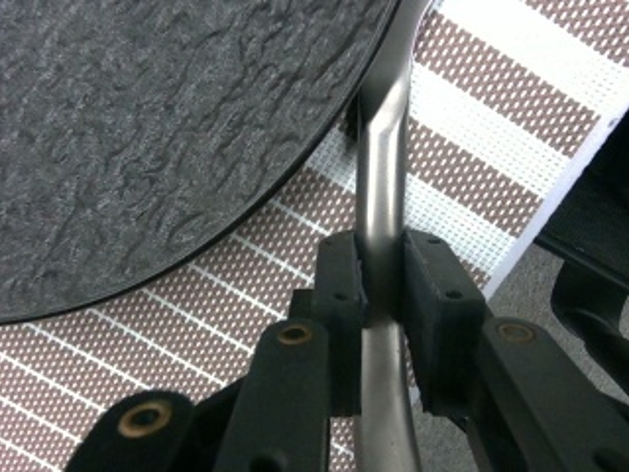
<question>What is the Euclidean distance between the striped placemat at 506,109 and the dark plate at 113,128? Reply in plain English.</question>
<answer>Close to 8.9 cm.</answer>
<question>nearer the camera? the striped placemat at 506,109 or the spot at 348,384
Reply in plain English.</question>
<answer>I'd say the spot at 348,384.</answer>
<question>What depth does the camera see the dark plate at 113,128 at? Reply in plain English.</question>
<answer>It's 9.4 cm away.</answer>
